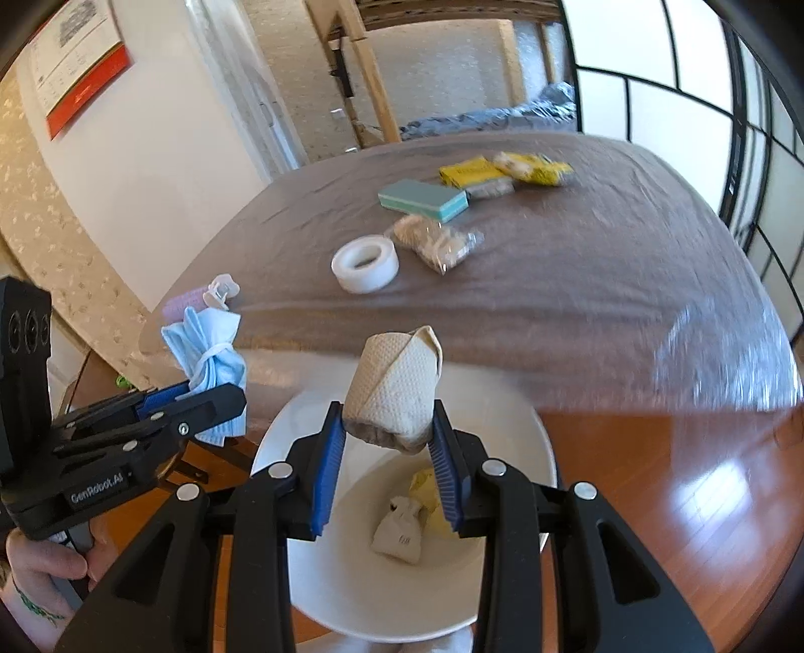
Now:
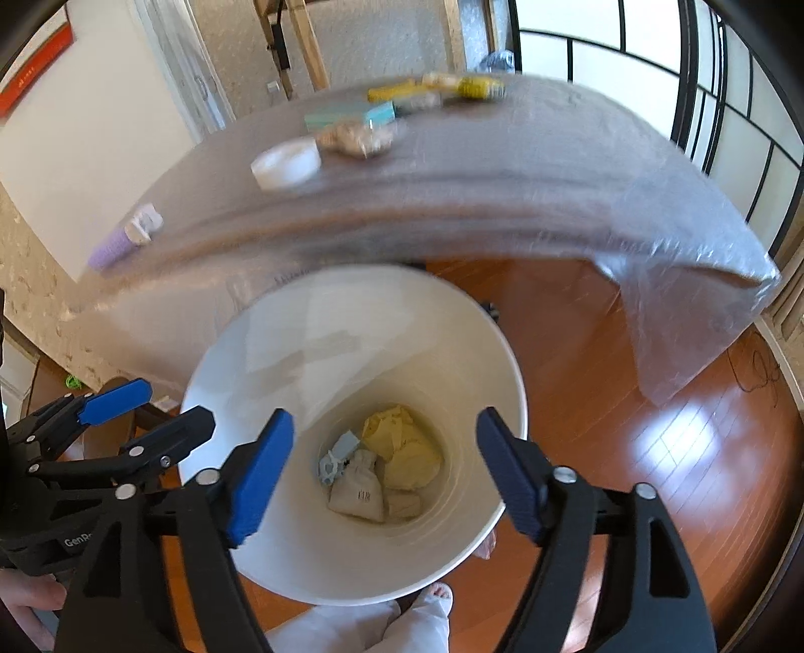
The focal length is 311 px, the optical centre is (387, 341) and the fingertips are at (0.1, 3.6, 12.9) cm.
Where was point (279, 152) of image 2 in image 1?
[357, 249]
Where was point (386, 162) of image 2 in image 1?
[461, 281]
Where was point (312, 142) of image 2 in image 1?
[389, 242]
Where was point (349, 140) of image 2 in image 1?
[426, 246]
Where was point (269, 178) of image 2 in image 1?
[349, 280]
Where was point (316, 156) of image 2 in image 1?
[394, 259]
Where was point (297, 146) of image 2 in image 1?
[374, 244]
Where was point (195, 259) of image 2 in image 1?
[278, 351]
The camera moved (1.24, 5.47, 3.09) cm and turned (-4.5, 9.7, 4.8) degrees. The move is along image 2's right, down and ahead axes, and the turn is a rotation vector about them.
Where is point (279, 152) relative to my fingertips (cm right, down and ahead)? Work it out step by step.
In image 1: (357, 249)
Lens distortion: too large to triangulate
Estimated depth ≈ 19.7 cm
Right of the camera ≈ -8.4 cm
Down from the camera ≈ -14.6 cm
Offset = (right, down, depth) - fingertips = (-8.4, -14.6, 19.7) - (0.1, 3.6, 12.9) = (-8.5, -18.2, 6.8) cm
Would the fingertips close on that exact spot? no
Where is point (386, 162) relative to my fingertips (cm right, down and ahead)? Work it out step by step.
In image 1: (461, 281)
Lens distortion: too large to triangulate
Estimated depth ≈ 17.7 cm
Right of the camera ≈ -0.1 cm
Down from the camera ≈ -11.5 cm
Offset = (right, down, depth) - fingertips = (-0.1, -11.5, 17.7) - (0.1, 3.6, 12.9) = (-0.2, -15.1, 4.8) cm
Would the fingertips close on that exact spot? no
